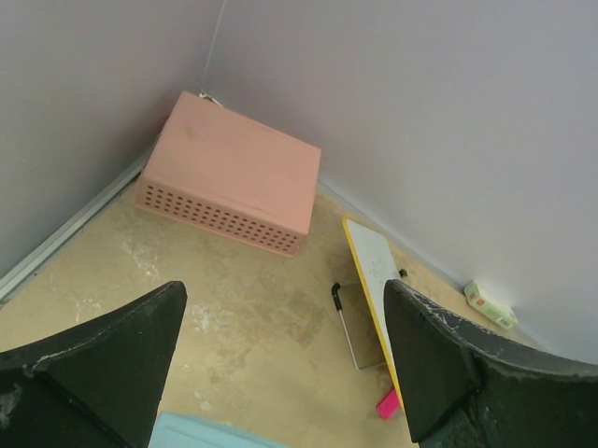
Input: Say the depth of pixel [196, 301]. Measure in centimeters.
Output: About 55.6 cm.
Input: Is pixel [254, 77] in excess of 86 cm from the lens? Write 1 for yes and 0 for no.
Output: 0
Input: Give me the depth of pixel [531, 218]. Measure in centimeters.
Output: About 64.2 cm.
Input: Determine whether pixel [112, 426] is located at a distance greater than 4 cm from the camera. Write 1 for yes and 0 for no.
Output: 1
Input: Report the depth value at pixel [514, 294]. Measure in centimeters.
Output: About 79.0 cm.
Input: Pixel [164, 357] or pixel [60, 350], farther from camera?
Output: Pixel [164, 357].
Input: Pixel [164, 357] from pixel [531, 218], distance (centimeters)?
Output: About 69.1 cm.
